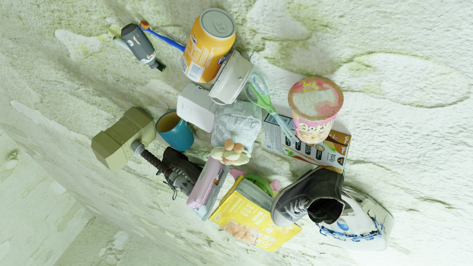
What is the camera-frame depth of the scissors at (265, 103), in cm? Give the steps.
Edge pixels: (253, 73), (294, 143)
Actual size across the view ~ 17.0 cm
Size in the image = sqrt((294 - 253)**2 + (143 - 73)**2) = 81 px
Focal length ~ 340 px
Distance = focal length * actual size / size in the image = 340 * 17.0 / 81 = 71.4 cm
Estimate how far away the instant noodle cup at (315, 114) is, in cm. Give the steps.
Edge pixels: (312, 76), (312, 144)
Actual size across the view ~ 13.0 cm
Size in the image = 144 - 76 = 68 px
Distance = focal length * actual size / size in the image = 340 * 13.0 / 68 = 65.0 cm
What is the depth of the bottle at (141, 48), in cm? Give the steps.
Edge pixels: (125, 25), (156, 67)
Actual size across the view ~ 12.0 cm
Size in the image = sqrt((156 - 125)**2 + (67 - 25)**2) = 52 px
Distance = focal length * actual size / size in the image = 340 * 12.0 / 52 = 78.5 cm
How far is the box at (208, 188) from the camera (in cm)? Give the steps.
Edge pixels: (220, 162), (196, 214)
Actual size across the view ~ 16.1 cm
Size in the image = sqrt((220 - 196)**2 + (214 - 162)**2) = 57 px
Distance = focal length * actual size / size in the image = 340 * 16.1 / 57 = 96.0 cm
